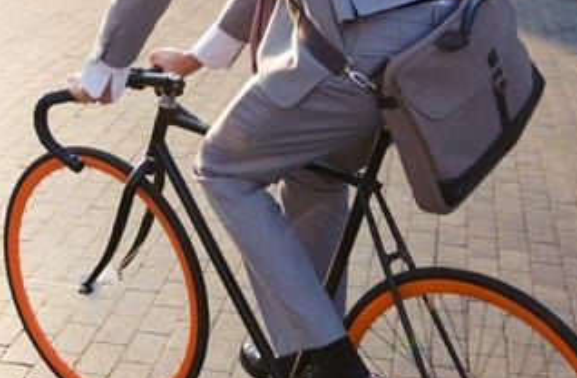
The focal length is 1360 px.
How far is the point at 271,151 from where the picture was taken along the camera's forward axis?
308cm

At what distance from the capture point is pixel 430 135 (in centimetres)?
286

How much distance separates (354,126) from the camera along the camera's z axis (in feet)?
9.95

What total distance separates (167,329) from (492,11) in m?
1.70

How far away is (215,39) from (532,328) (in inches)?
45.4

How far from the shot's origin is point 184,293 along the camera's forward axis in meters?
3.66

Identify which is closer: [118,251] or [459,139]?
[459,139]

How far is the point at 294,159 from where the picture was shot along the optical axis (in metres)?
3.09

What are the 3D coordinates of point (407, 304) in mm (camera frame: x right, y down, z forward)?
(269, 261, 3124)

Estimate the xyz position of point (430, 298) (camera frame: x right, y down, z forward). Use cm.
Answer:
(32, 24, 308)

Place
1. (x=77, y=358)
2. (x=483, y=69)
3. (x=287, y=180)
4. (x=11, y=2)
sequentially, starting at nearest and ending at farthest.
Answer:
(x=483, y=69), (x=287, y=180), (x=77, y=358), (x=11, y=2)

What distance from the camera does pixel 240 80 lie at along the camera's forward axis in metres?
7.95

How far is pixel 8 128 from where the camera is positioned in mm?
6703

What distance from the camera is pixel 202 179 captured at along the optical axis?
3179mm

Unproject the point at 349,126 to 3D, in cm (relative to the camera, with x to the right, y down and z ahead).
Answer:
(13, -14, 303)

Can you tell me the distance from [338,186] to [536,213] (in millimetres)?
2610

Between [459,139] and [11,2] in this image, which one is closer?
[459,139]

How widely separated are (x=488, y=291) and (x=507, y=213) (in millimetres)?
2890

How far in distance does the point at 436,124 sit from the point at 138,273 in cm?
131

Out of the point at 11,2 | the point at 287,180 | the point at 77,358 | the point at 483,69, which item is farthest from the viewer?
the point at 11,2

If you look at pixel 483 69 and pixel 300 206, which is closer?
pixel 483 69

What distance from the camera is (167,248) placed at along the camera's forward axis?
11.9ft

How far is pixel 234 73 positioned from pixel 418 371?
5.12 metres
